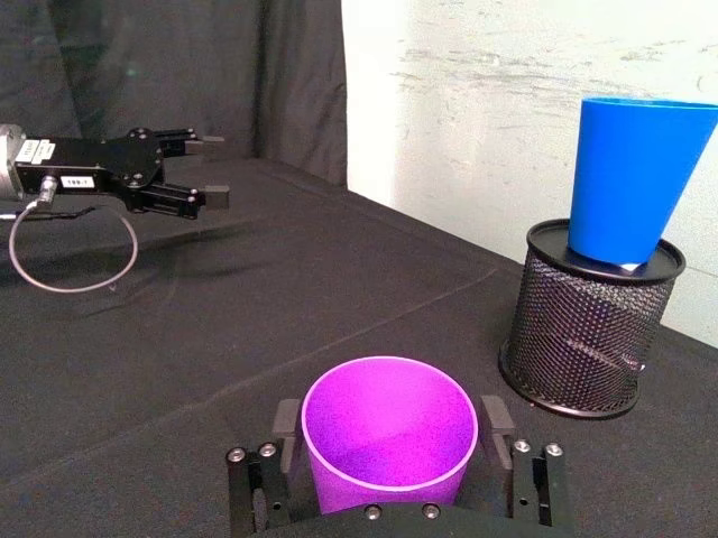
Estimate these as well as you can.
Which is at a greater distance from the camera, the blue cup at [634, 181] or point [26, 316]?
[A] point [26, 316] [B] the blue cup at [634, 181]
A
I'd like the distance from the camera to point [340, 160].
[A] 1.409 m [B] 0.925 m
B
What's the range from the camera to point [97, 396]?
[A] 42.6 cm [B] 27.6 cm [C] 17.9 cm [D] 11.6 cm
B
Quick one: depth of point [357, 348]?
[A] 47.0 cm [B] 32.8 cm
B
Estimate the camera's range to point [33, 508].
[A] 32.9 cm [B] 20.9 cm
B
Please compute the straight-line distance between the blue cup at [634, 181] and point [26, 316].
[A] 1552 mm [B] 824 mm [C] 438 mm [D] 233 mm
C
